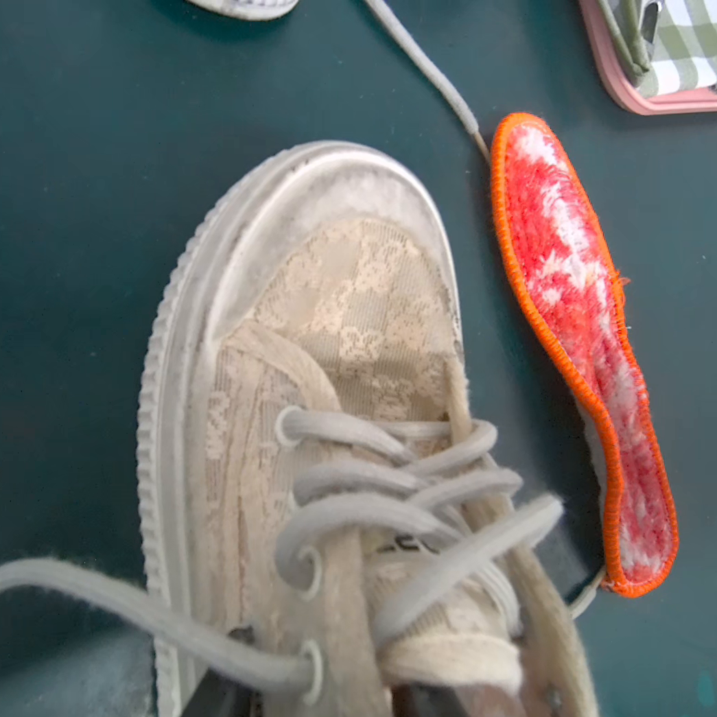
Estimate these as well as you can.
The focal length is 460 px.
Would a gripper entering from the left border of the photo reach the orange-edged red-and-white woven insole at (562, 272) sooner than one entering from the right border?
no
If this were one lens of a stereo pair, which would show the smaller disparity between left and right images: the orange-edged red-and-white woven insole at (562, 272) or the shoe at (333, 524)?
the orange-edged red-and-white woven insole
If you read the image row by row starting at the top edge, which of the shoe at (333, 524) or the orange-edged red-and-white woven insole at (562, 272) comes up first?
the orange-edged red-and-white woven insole
To get the orange-edged red-and-white woven insole at (562, 272) farther from the gripper, should someone slide it right or left in the camera image?
right
A curtain is lowered over the photo from its top edge. Which of the shoe at (333, 524) or the orange-edged red-and-white woven insole at (562, 272) gets covered first?
the orange-edged red-and-white woven insole
